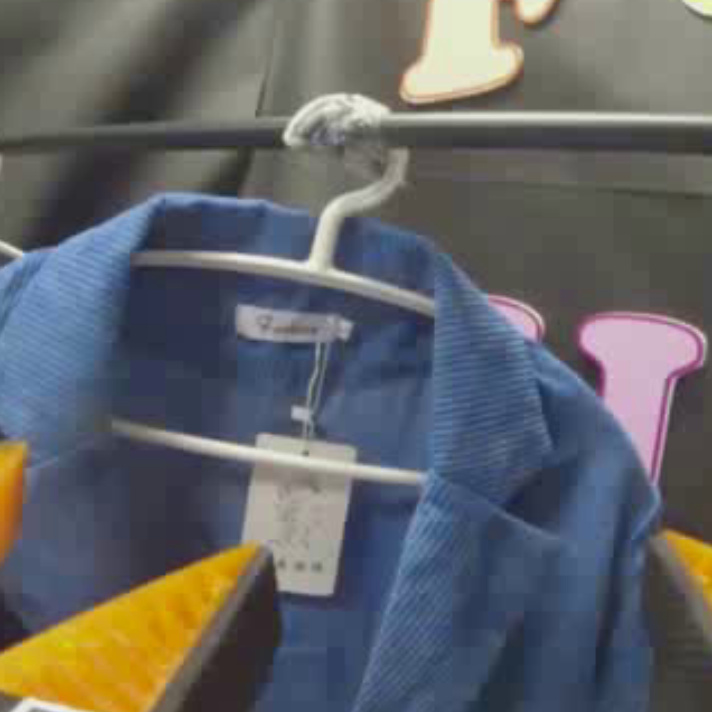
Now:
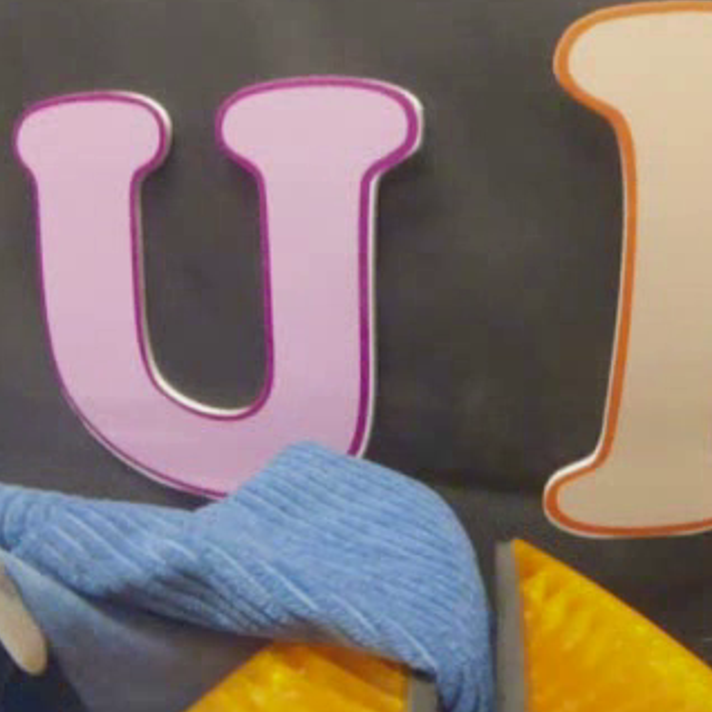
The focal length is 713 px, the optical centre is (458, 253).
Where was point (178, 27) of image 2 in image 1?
[549, 261]
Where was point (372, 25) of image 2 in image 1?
[675, 279]
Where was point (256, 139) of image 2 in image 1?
[602, 347]
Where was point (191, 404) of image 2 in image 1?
hidden
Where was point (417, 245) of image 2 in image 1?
[693, 421]
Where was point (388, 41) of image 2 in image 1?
[685, 292]
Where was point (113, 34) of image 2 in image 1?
[503, 257]
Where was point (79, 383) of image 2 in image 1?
hidden
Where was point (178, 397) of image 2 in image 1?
hidden
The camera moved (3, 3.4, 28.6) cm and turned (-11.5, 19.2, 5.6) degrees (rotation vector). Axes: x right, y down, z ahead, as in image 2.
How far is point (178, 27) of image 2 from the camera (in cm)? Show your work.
In image 1: (549, 261)
Lens distortion: too large to triangulate
Estimated depth ≈ 41.3 cm
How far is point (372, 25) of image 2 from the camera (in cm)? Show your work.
In image 1: (675, 279)
Lens distortion: too large to triangulate
Estimated depth ≈ 37.6 cm
